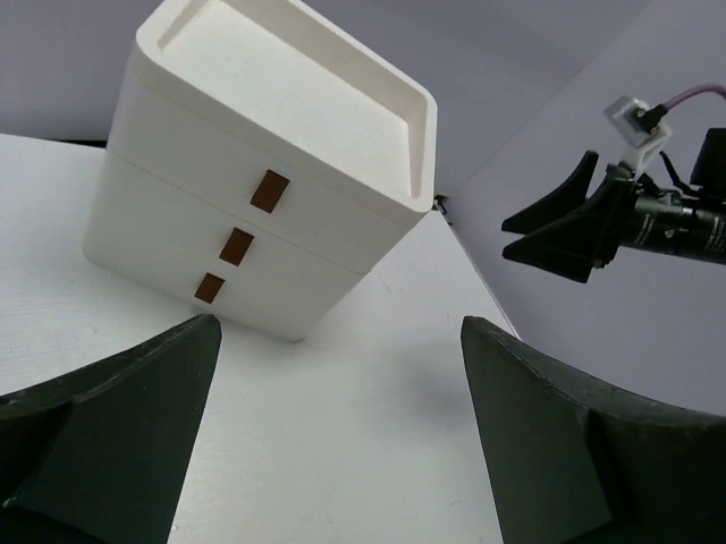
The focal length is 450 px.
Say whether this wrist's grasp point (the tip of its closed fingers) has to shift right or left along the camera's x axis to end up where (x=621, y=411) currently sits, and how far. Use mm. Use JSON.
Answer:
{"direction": "right", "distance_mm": 47}

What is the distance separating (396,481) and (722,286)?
0.582 meters

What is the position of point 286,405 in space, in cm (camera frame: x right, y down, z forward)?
(-7.6, 14.4, 49.7)

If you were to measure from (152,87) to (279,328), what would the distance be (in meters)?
0.291

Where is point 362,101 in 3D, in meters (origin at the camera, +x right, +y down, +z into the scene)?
(0.009, -0.189, 0.480)

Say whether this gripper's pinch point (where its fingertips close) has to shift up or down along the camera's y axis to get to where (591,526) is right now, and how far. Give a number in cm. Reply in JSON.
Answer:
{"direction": "down", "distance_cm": 2.5}

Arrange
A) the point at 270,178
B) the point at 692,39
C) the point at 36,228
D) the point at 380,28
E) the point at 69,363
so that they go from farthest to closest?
the point at 692,39 > the point at 380,28 > the point at 36,228 > the point at 69,363 > the point at 270,178

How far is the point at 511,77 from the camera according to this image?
0.773 metres

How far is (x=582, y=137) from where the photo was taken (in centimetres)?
81.8

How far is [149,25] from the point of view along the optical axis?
0.322 m

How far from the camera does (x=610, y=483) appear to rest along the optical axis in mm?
63

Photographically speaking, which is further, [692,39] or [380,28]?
[692,39]

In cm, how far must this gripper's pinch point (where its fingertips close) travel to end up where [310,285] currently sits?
32.0

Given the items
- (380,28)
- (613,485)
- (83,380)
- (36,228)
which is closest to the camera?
(613,485)

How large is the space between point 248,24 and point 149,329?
32.4cm

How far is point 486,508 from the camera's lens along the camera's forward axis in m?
0.559

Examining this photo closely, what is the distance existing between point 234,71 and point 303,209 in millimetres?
128

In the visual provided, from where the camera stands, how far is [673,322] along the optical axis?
72.2 centimetres

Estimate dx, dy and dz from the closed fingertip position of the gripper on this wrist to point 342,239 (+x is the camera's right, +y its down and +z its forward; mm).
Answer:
(-6, -51, 267)

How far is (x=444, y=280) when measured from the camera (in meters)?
0.822

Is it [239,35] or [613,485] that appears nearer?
[613,485]

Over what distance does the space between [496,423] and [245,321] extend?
43.7 cm

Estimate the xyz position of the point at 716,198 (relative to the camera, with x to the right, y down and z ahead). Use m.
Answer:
(0.328, -0.070, 0.400)

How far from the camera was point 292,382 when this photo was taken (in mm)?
518

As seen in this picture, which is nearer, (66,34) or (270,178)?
(270,178)

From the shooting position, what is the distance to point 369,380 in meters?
0.584

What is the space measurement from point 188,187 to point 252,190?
56mm
